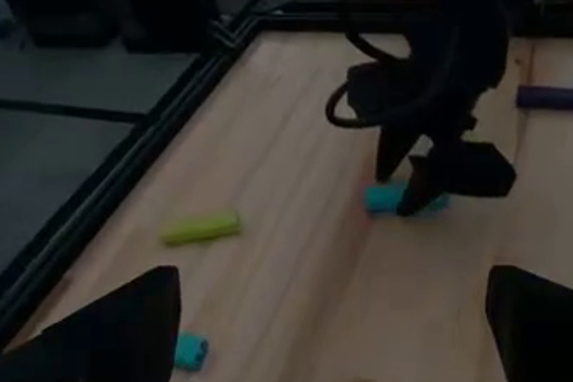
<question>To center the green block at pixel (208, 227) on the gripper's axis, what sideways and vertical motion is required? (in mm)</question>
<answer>Left by 84 millimetres, down by 153 millimetres.</answer>
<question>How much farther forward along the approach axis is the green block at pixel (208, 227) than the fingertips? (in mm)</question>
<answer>Roughly 397 millimetres.</answer>
